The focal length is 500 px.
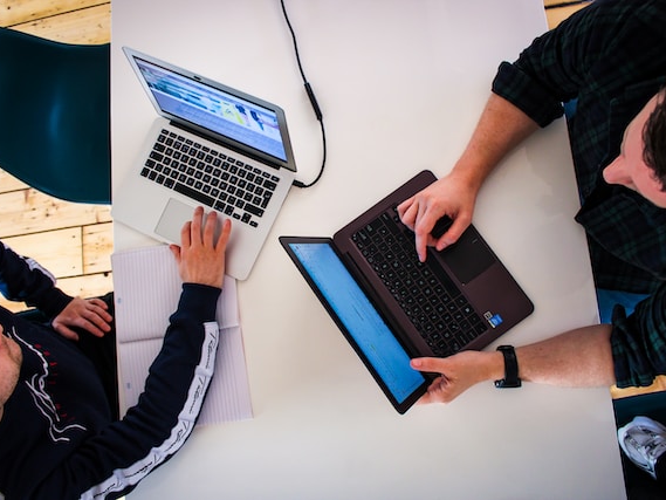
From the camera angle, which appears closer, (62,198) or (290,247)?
(290,247)

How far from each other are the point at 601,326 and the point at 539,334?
0.10 meters

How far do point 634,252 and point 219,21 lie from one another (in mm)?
953

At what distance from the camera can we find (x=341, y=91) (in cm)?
105

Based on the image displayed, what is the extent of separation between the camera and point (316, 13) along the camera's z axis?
42.3 inches

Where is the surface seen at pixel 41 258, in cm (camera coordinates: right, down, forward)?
(-108, 3, 182)

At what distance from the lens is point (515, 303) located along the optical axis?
0.93m

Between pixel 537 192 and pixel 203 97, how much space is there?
0.65m

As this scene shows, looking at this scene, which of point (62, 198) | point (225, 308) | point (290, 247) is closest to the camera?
point (290, 247)

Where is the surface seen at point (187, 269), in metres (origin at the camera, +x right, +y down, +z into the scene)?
(-0.28, 0.04, 0.95)

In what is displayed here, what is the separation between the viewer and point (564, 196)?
965mm

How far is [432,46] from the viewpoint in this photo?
3.42ft

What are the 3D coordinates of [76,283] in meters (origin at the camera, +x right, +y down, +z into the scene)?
(-0.93, 0.12, 1.79)

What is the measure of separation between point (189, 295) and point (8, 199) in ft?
4.52

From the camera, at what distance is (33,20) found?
196cm

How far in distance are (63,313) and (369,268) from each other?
2.38 feet

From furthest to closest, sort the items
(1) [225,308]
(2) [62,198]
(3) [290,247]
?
(2) [62,198] > (1) [225,308] > (3) [290,247]

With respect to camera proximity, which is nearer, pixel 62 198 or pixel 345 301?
pixel 345 301

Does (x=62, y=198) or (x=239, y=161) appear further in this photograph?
(x=62, y=198)

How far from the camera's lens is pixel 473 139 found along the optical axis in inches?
37.9

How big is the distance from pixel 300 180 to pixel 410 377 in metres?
0.44

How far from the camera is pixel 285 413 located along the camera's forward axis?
96 centimetres

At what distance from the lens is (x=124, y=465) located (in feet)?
2.91
